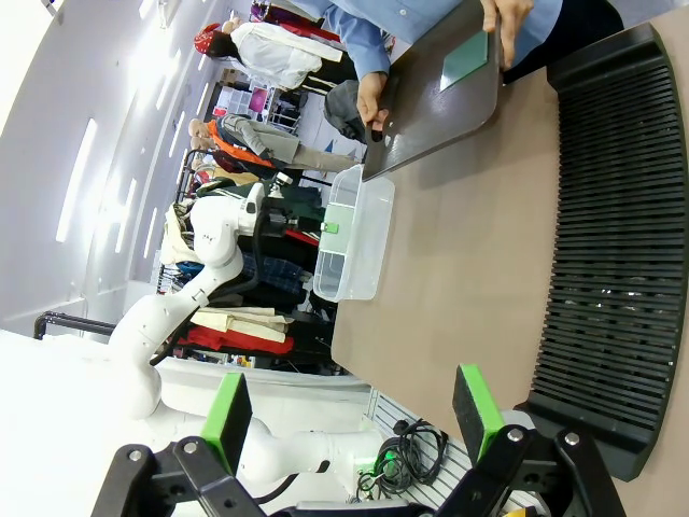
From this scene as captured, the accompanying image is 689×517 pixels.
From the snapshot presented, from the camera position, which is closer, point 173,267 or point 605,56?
point 605,56

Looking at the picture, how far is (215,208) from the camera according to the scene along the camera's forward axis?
0.834 meters

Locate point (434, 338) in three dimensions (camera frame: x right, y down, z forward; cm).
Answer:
(15.8, 12.7, 66.7)

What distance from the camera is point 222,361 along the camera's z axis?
2.431 m

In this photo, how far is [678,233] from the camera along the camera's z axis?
0.896 ft

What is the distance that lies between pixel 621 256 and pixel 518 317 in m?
0.183

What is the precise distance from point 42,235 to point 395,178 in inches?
112.05

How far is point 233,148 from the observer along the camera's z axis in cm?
330.4

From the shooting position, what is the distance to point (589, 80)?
1.258ft

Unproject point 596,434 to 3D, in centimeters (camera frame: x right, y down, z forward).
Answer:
(25.4, 16.9, 30.7)

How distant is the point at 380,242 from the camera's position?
2.945ft

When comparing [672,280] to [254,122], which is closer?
[672,280]

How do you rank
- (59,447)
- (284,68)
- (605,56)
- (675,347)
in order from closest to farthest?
(675,347) < (605,56) < (59,447) < (284,68)

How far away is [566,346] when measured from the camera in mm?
385

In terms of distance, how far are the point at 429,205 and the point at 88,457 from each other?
2.060m

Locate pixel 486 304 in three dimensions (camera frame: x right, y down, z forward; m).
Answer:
(0.214, 0.057, 0.560)

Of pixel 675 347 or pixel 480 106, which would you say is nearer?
pixel 675 347

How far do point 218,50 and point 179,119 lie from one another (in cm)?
506.8

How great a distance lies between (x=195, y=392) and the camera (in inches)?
71.46

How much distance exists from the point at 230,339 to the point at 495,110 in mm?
1961

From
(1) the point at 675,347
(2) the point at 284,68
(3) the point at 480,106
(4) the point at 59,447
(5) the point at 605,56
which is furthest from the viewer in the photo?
(2) the point at 284,68

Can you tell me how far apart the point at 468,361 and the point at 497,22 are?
1.639ft

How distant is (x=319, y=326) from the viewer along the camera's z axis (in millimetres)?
2298
